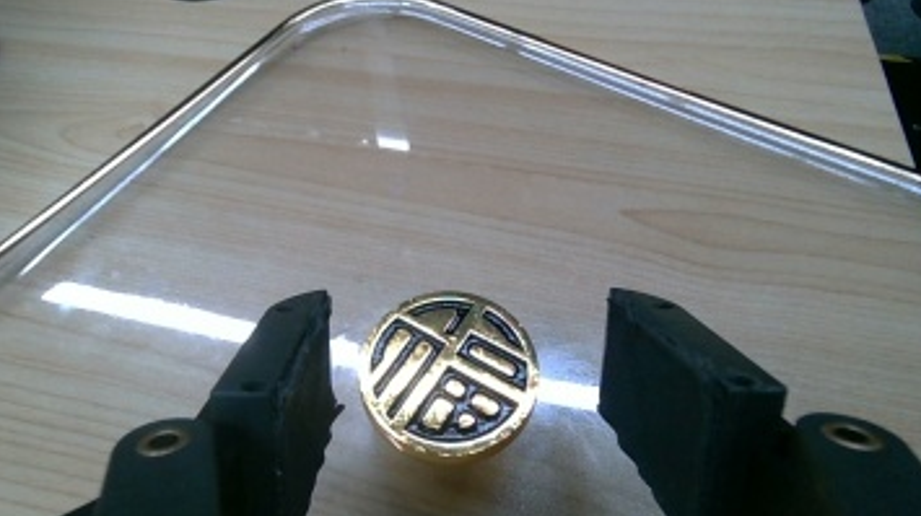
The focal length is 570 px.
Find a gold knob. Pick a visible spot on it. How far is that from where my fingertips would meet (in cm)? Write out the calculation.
Where the fingertips would meet: at (464, 323), depth ≈ 11.2 cm
Gold knob: at (450, 364), depth ≈ 11.4 cm
Ahead = object depth - fingertip depth = 11.4 - 11.2 = 0.2 cm
Right of the fingertips ≈ -0.3 cm
Down from the fingertips ≈ 0.8 cm
Straight-line distance = √(ahead² + right² + down²) = √(0.2² + (-0.3)² + 0.8²) = 0.9 cm
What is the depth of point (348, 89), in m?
0.191
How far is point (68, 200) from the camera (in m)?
0.169
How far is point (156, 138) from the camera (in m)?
0.182
